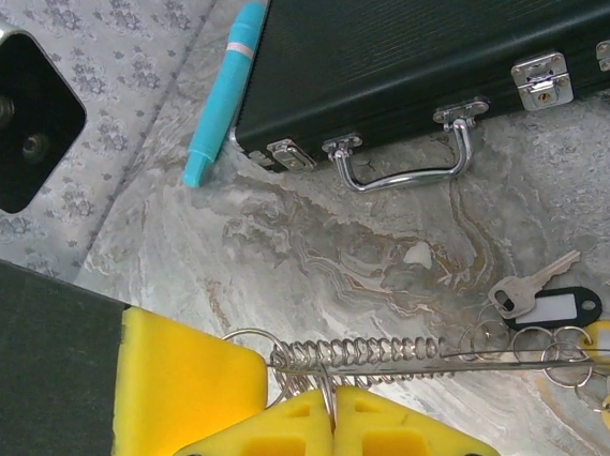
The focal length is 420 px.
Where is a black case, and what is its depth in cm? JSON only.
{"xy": [353, 74], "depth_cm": 29.3}
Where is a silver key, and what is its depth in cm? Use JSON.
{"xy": [515, 289], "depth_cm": 23.9}
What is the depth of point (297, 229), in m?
0.36
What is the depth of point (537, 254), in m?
0.24
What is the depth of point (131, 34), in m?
0.64
